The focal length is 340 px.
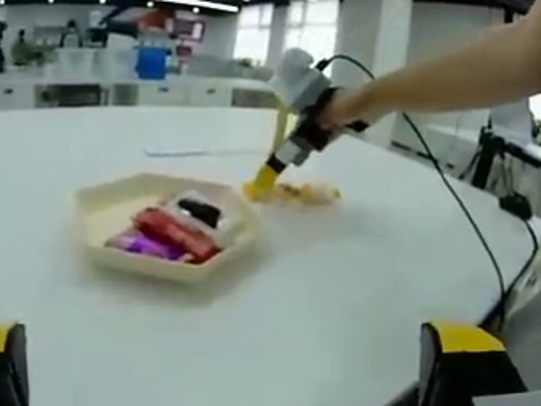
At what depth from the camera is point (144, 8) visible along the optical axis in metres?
4.787

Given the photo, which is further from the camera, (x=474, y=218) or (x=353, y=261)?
(x=474, y=218)

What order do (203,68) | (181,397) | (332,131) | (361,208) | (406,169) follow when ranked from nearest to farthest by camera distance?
(181,397)
(332,131)
(361,208)
(406,169)
(203,68)

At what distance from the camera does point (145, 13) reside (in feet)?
15.417

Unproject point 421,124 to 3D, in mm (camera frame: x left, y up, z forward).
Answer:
(-2145, 1044, 4371)

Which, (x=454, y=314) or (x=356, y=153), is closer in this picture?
(x=454, y=314)

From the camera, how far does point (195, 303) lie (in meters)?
0.270

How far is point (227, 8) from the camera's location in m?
5.002

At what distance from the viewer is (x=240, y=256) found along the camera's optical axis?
1.155 ft

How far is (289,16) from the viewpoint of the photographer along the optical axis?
503.7 centimetres

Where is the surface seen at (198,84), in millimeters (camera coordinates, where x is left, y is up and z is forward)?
(558, 943, 2555)

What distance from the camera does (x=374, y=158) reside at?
89.7cm

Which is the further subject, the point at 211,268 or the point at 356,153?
the point at 356,153

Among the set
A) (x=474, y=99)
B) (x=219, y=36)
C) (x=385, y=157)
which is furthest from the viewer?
(x=219, y=36)

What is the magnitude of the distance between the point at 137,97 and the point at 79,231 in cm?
228.0

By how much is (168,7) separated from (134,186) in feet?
18.748

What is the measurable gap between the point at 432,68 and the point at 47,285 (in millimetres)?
457

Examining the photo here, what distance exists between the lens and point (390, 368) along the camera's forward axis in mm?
232

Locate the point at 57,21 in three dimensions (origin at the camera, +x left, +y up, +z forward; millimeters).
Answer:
(3607, 3130, 4409)

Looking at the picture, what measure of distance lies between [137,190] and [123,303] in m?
0.198

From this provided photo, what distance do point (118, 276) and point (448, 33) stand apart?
17.177 ft

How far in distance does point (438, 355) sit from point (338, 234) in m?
0.352

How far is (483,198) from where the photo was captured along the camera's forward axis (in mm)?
713
